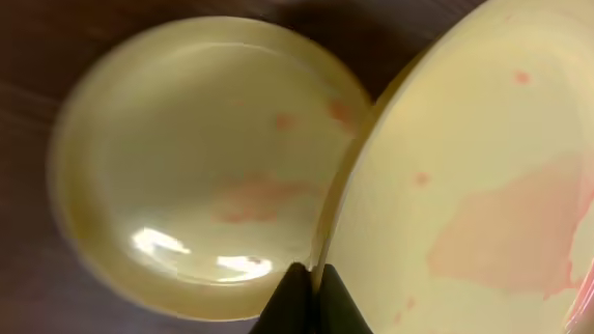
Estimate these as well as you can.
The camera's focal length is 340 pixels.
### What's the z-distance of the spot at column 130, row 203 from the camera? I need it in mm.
208

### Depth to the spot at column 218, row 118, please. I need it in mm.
200

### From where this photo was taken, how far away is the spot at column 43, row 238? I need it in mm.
210

